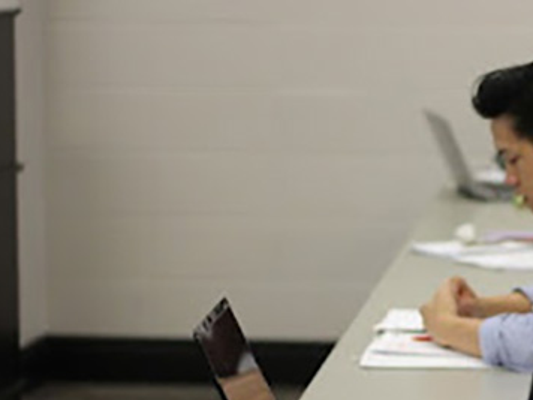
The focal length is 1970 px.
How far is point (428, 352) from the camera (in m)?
3.662
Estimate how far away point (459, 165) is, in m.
5.980
